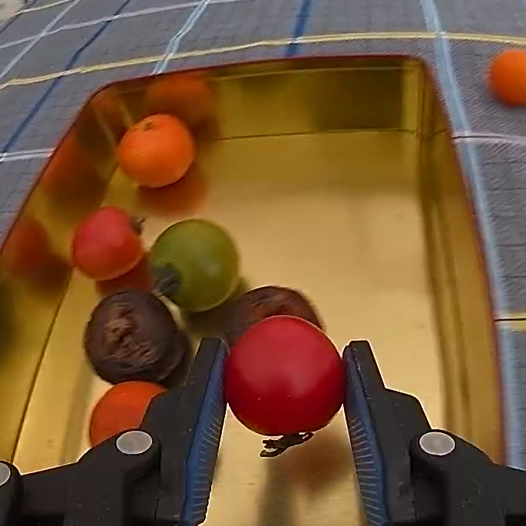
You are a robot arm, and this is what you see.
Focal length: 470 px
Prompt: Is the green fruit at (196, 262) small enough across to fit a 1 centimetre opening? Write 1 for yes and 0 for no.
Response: 0

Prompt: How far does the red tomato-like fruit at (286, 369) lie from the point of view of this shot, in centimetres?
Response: 10.2 centimetres

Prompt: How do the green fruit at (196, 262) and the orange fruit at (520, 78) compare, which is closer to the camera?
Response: The green fruit

